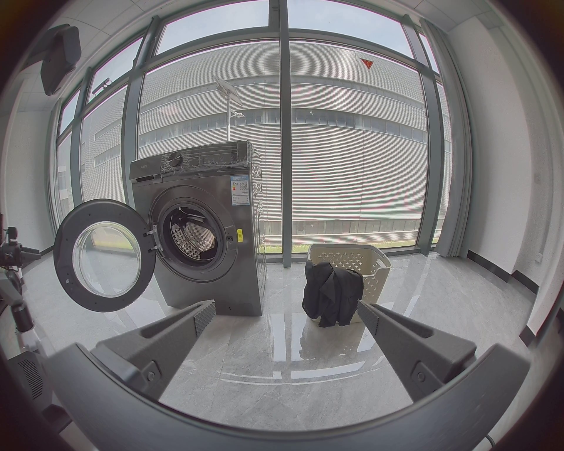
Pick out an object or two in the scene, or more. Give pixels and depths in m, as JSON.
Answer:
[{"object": "basket", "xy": [353, 262], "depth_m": 0.810}]

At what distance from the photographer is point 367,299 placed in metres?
0.611

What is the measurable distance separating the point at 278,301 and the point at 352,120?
1434 mm

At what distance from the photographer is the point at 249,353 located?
1.765ft

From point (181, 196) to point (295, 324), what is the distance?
799 mm

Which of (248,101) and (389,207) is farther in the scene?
(389,207)

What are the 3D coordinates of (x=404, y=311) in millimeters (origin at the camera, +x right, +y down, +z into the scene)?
(714, 503, 673)

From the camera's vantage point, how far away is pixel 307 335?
2.053 feet

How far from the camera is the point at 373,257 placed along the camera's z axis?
2.445ft

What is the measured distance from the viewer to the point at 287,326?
68.3 centimetres

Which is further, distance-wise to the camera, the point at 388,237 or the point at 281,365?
the point at 388,237

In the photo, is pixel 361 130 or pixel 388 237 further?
pixel 388 237

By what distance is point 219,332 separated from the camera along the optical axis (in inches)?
24.79

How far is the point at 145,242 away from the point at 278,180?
0.932m

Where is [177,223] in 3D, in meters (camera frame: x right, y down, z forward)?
(-0.543, -0.012, 0.697)

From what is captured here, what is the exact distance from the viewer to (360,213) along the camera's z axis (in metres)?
1.256

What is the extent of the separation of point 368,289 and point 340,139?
1.076 m

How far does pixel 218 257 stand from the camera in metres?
0.624
